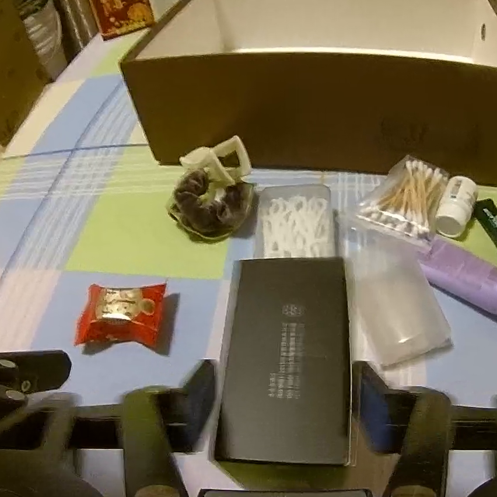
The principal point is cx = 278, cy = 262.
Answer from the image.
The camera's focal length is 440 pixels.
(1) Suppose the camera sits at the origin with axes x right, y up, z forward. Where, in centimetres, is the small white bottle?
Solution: (12.9, 4.3, 31.3)
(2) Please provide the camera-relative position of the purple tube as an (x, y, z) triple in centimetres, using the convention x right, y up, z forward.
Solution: (12.8, -1.2, 27.0)
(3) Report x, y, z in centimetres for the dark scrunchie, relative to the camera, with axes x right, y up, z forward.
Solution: (-5.6, 4.5, 33.6)
